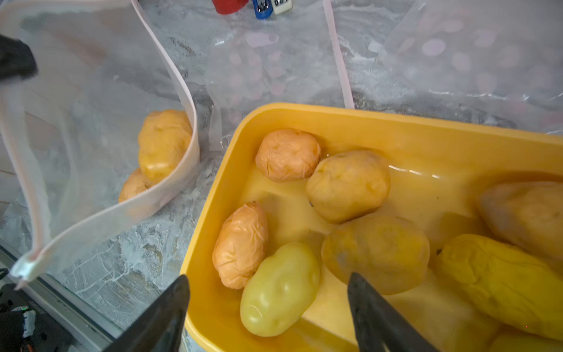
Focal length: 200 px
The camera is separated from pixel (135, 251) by 31.8 cm.
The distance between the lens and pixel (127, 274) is 30.8 cm.
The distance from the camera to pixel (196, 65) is 43.4 cm.
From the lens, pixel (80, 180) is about 41.2 cm away.
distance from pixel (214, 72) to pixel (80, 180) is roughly 35.2 cm
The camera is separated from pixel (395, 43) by 31.1 cm.
